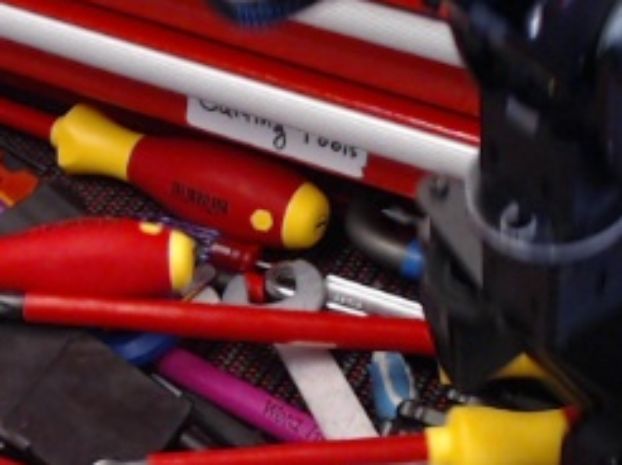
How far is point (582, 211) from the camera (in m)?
0.34
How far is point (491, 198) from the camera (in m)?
0.36
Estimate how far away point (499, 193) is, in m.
0.36
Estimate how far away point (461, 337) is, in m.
0.44
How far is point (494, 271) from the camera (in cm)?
38.8
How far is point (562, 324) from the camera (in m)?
0.38
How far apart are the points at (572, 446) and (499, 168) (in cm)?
8.4
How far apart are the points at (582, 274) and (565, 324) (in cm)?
2.6
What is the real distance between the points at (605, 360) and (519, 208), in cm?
5.6
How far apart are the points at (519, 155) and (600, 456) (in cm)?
9.1
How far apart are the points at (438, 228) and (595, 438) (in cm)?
7.1
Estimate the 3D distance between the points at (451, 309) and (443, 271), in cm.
1.1
